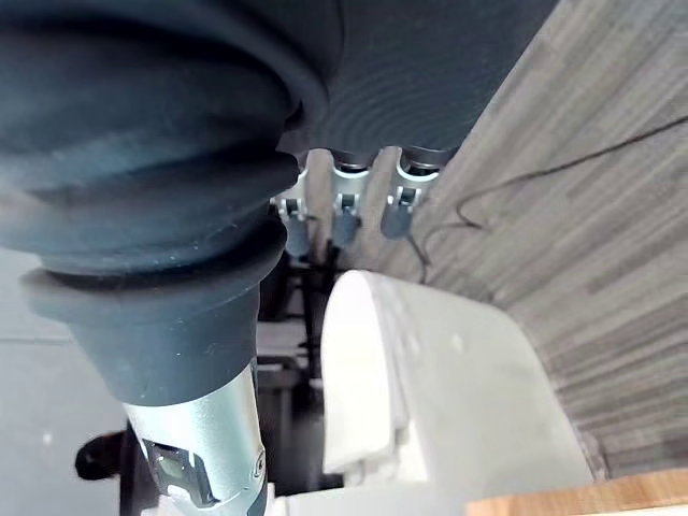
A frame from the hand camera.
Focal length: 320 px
> Now find how far pixel (399, 401) is from pixel (462, 171). Report lengths in centimetres. Round it.
Approximately 76 centimeters.
> Tell me how far into the scene pixel (462, 171) sits, measured from the camera. Report lengths in centimetres. Round it.
Pixel (462, 171) sits about 101 centimeters away.
> Need depth of pixel (241, 414) from the camera. Report lengths in centimetres. Round it.
It's about 8 centimeters away.
> Distance, pixel (241, 414) to pixel (546, 361)? Report lengths in centimetres. Round it.
roughly 80 centimeters
